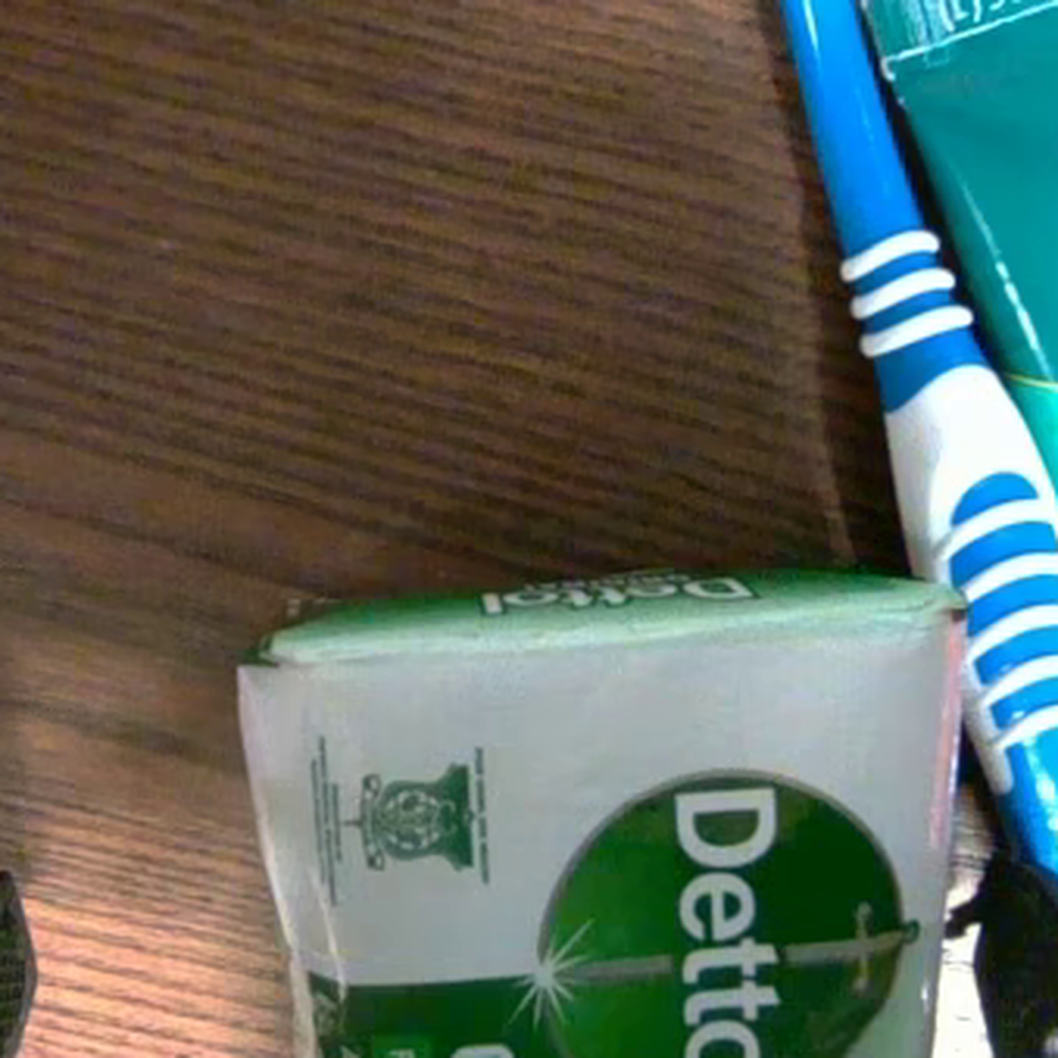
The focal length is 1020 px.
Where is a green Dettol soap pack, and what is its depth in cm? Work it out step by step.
Location: (603, 778)
Opposite edges: (267, 849), (948, 845)
Size in the image = sqrt((948 - 267)^2 + (849 - 845)^2) = 681 px
Actual size ≈ 4.9 cm
Depth = focal length * actual size / size in the image = 1020 * 4.9 / 681 = 7.3 cm
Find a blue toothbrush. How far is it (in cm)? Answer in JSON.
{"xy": [978, 497], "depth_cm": 8.7}
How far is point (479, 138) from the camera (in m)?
0.094
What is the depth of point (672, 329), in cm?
9.6
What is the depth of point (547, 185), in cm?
9.5
